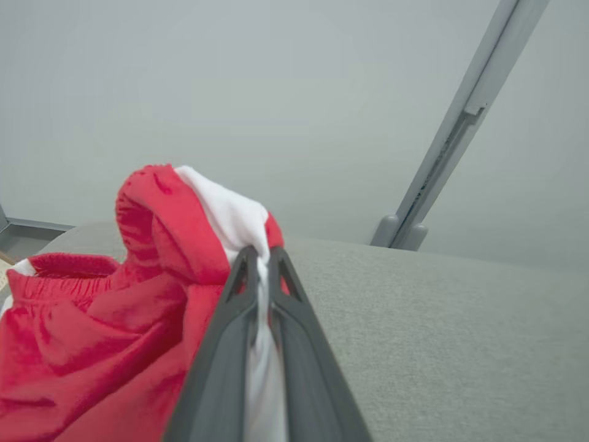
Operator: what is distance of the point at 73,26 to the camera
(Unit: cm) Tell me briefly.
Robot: About 45.3 centimeters from the camera.
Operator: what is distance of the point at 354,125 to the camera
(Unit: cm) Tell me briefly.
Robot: About 53.0 centimeters from the camera.
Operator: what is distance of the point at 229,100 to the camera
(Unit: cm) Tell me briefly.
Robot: About 52.7 centimeters from the camera.
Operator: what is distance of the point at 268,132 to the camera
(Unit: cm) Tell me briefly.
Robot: About 54.8 centimeters from the camera.
